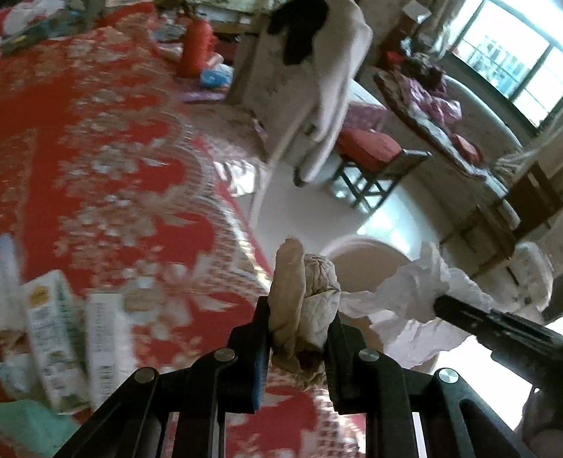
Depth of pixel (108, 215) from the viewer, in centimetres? 25.8 cm
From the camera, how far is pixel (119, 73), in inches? 17.0 in
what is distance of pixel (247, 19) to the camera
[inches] 86.4 in
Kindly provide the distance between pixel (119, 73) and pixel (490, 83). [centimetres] 344.7 cm
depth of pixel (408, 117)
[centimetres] 196.6 cm
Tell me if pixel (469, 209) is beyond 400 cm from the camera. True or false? False
